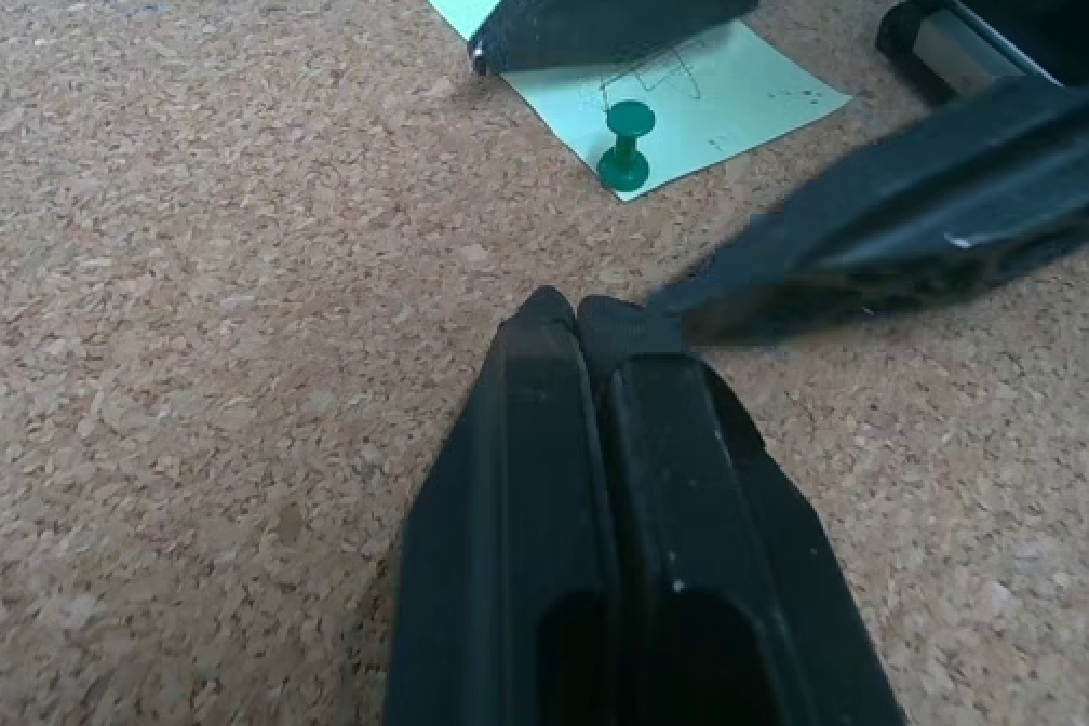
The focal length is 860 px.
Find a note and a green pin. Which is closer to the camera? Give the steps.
Note: at (681, 76), depth ≈ 14.6 cm
Green pin: at (625, 141), depth ≈ 12.0 cm
Comparison: 12.0 < 14.6
Closer: green pin
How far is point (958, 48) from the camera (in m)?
0.129
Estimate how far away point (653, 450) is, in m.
0.066
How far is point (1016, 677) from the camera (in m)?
0.086
